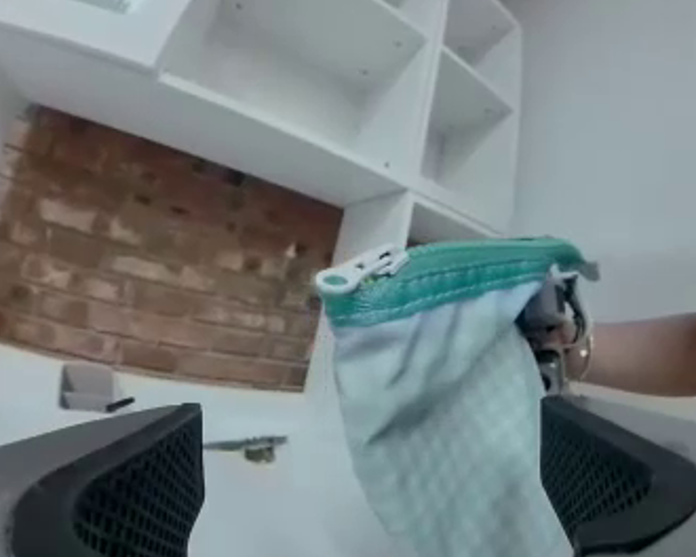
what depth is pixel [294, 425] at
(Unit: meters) around 0.666 meters
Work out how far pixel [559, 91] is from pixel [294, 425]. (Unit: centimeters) around 117.6 centimeters
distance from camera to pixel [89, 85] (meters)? around 0.343 meters
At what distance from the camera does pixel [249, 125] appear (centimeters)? around 40.8 centimeters
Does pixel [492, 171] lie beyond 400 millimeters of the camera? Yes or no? yes
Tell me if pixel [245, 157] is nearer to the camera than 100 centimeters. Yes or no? yes
